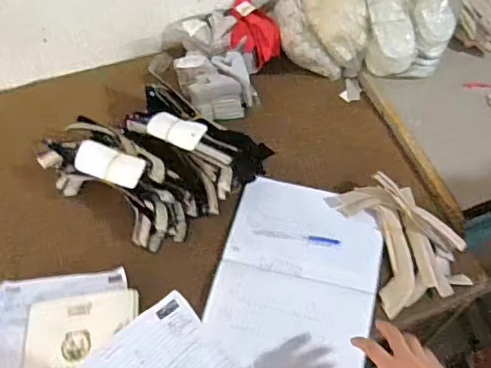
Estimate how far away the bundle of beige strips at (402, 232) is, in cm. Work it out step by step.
Edge pixels: (379, 172), (442, 297)
Actual size ~ 23.1 cm
Size in the image = sqrt((442 - 379)**2 + (297 - 172)**2) = 140 px
Focal length ~ 500 px
Distance = focal length * actual size / size in the image = 500 * 23.1 / 140 = 82.5 cm
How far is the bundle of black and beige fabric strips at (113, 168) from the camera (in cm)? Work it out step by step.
Edge pixels: (45, 140), (186, 236)
Actual size ~ 27.6 cm
Size in the image = sqrt((186 - 45)**2 + (236 - 140)**2) = 171 px
Distance = focal length * actual size / size in the image = 500 * 27.6 / 171 = 80.7 cm
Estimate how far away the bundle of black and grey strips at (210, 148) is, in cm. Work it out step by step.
Edge pixels: (144, 94), (265, 171)
Actual size ~ 24.6 cm
Size in the image = sqrt((265 - 144)**2 + (171 - 94)**2) = 143 px
Distance = focal length * actual size / size in the image = 500 * 24.6 / 143 = 86.0 cm
